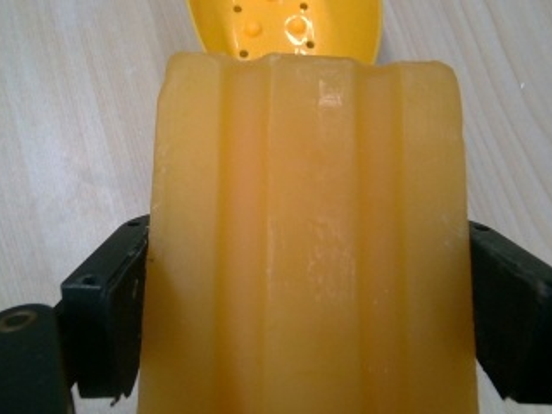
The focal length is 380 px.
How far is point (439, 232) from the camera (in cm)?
7.6
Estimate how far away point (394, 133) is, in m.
0.08
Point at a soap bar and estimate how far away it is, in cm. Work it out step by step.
Location: (307, 297)
Edge pixels: (150, 233), (466, 233)
Size in pixels = 466 - 150 = 316 px
Actual size ≈ 6.5 cm
Depth = focal length × actual size / size in pixels = 380 × 6.5 / 316 = 7.8 cm
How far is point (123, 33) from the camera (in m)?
0.20
